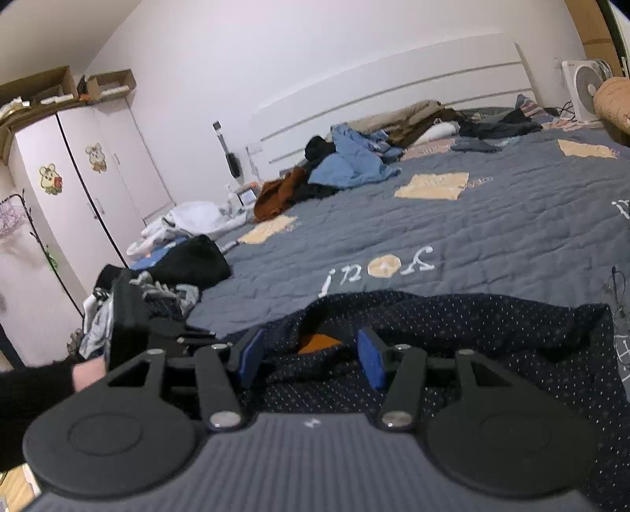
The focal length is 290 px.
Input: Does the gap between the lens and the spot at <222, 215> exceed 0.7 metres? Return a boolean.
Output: true
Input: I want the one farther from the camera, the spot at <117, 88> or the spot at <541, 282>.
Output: the spot at <117, 88>
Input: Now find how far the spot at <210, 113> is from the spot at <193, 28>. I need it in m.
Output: Approximately 0.75 metres.
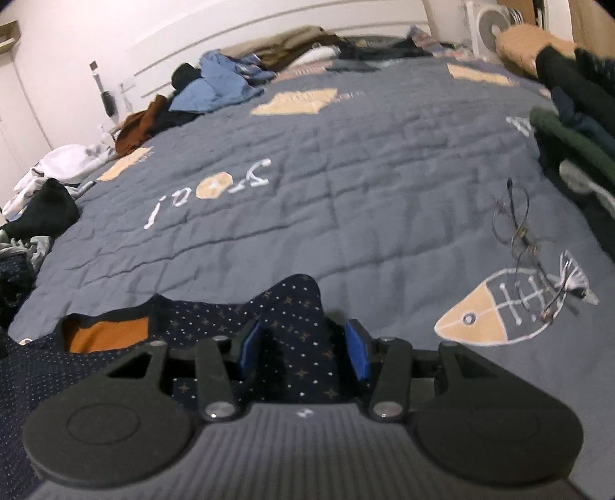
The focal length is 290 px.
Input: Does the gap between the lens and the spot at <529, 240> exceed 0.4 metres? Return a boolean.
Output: false
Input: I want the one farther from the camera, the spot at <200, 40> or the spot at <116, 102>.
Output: the spot at <116, 102>
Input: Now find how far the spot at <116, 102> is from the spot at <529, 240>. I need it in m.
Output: Approximately 2.19 metres.
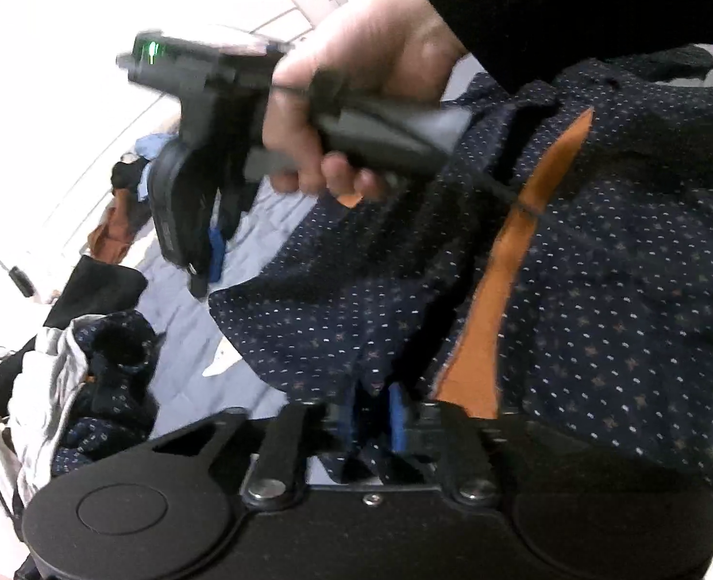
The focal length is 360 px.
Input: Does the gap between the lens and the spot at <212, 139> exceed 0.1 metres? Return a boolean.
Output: true
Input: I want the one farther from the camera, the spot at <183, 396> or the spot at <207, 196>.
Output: the spot at <183, 396>
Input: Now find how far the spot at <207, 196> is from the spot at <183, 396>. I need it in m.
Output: Approximately 0.20 metres.
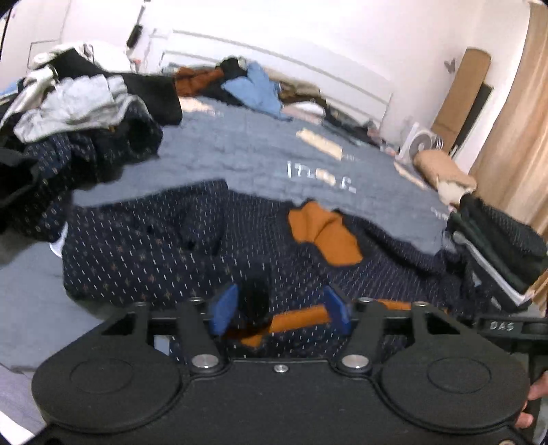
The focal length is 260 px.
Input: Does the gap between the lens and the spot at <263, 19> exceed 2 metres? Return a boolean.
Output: false
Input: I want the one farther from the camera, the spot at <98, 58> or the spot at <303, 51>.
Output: the spot at <303, 51>
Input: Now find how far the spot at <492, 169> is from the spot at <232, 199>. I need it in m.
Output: Approximately 1.88 metres.
